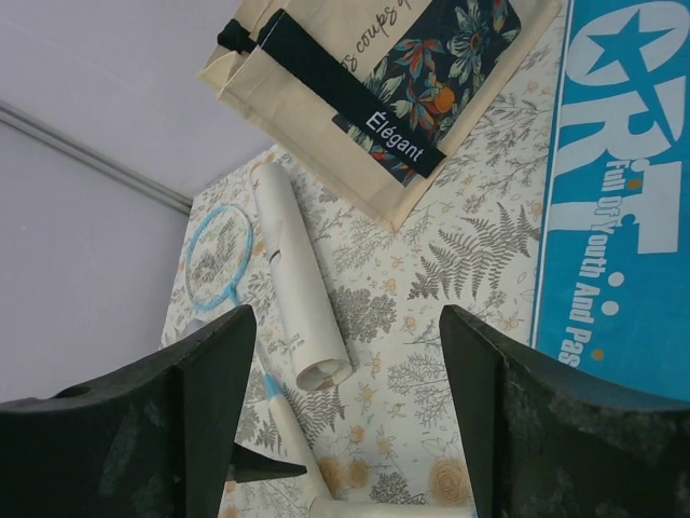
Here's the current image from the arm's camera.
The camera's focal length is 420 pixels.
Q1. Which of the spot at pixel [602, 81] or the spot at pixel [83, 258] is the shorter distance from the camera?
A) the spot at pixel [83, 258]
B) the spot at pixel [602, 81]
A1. B) the spot at pixel [602, 81]

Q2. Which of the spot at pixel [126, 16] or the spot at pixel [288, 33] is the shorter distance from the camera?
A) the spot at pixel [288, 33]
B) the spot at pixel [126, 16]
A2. A) the spot at pixel [288, 33]

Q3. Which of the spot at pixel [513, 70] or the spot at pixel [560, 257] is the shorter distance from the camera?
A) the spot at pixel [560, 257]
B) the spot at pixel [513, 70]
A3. A) the spot at pixel [560, 257]

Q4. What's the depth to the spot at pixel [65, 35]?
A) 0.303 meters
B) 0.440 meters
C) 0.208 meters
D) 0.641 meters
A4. D) 0.641 meters

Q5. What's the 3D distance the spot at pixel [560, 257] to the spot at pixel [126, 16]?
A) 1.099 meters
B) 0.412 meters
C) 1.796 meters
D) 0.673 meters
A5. D) 0.673 meters

